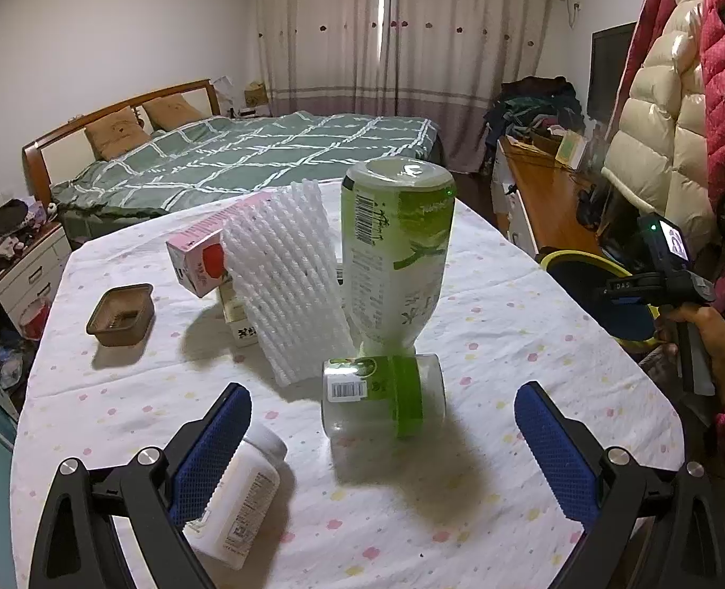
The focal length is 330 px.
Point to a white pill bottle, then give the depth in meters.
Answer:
(238, 500), 0.131 meters

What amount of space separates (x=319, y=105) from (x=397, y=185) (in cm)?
341.4

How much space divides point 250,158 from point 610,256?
5.010 feet

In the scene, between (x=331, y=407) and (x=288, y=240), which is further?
(x=288, y=240)

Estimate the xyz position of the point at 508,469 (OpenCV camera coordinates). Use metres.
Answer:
(0.096, 0.117, 0.180)

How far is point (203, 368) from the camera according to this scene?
0.247 metres

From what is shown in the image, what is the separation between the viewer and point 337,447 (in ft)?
0.653

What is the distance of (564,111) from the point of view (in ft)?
5.624

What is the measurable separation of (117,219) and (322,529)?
1.515m

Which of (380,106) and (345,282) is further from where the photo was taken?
(380,106)

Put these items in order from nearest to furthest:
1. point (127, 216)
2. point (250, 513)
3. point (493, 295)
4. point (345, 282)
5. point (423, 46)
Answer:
point (250, 513)
point (345, 282)
point (493, 295)
point (127, 216)
point (423, 46)

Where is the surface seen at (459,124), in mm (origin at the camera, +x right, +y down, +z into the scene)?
(896, -1613, 2682)

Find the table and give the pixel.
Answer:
[488, 558]

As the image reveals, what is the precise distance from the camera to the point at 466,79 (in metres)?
2.427

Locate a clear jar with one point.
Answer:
(382, 397)

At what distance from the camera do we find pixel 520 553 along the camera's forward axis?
0.433 ft

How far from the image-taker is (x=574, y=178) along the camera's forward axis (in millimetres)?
1317

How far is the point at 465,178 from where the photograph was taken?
2.835 m

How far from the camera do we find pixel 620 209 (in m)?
0.655

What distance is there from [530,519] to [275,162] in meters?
1.445
